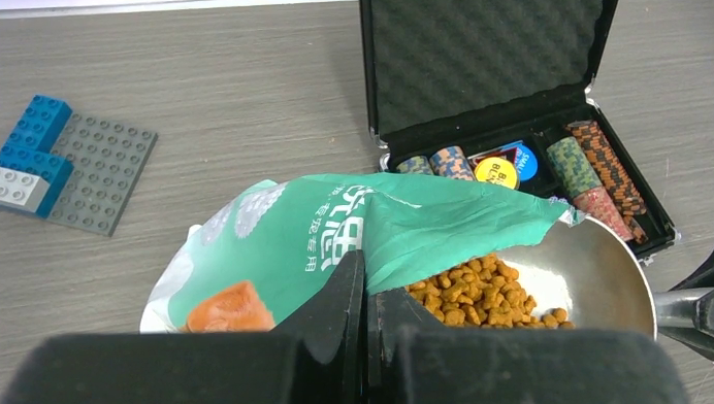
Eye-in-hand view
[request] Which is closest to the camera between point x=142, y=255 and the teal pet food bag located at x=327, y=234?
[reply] teal pet food bag located at x=327, y=234
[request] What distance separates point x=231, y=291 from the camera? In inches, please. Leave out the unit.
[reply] 6.5
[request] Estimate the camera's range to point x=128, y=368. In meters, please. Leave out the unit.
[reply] 0.033
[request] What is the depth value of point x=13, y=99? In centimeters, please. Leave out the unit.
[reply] 52.3
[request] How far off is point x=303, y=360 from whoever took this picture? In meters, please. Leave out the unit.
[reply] 0.039
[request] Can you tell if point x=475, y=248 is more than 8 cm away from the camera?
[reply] yep
